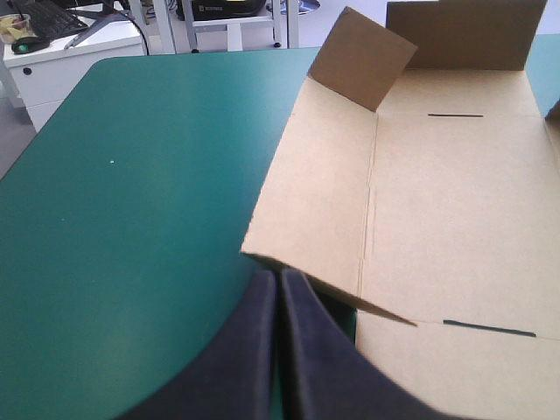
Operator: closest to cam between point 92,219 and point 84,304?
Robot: Closer: point 84,304
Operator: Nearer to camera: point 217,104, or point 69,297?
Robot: Point 69,297, I think.
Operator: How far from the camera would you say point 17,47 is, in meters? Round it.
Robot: Estimated at 1.71 m.
